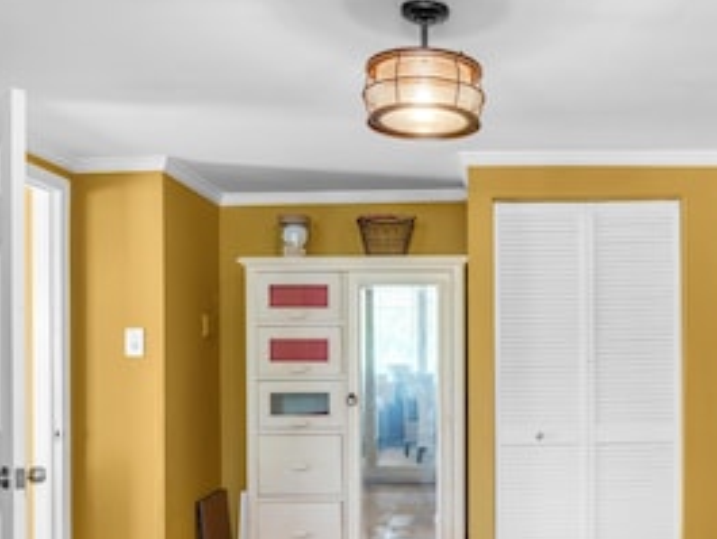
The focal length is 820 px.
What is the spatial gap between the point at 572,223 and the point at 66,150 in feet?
8.04

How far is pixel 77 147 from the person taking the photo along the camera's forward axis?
421 centimetres

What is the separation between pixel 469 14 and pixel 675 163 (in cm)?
192

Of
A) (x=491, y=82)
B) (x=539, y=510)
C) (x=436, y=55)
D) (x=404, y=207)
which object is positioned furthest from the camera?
(x=404, y=207)

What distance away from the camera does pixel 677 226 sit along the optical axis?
394 cm

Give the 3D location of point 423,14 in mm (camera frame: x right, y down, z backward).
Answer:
(205, -720, -2447)

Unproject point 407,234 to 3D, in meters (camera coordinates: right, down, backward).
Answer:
(0.30, -0.18, -4.63)

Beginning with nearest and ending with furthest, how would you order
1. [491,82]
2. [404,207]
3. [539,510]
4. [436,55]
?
[436,55] → [491,82] → [539,510] → [404,207]

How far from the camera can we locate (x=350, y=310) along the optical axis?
4.48 meters

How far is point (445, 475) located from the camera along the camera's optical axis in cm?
430

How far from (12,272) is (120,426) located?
1.80m

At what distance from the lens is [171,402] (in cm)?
435

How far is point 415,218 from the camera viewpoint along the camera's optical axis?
4925mm

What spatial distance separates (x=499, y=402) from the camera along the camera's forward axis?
3950mm

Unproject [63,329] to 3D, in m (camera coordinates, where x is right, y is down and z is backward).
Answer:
(-1.37, 0.31, -4.19)

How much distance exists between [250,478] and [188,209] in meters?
1.49

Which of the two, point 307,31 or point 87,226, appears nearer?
point 307,31

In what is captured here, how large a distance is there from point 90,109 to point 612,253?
2.40m

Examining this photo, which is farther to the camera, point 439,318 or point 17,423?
point 439,318

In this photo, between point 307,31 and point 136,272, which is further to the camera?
point 136,272

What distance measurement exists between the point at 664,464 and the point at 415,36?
8.01 feet

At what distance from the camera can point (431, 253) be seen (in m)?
4.97

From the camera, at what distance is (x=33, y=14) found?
2.69 meters
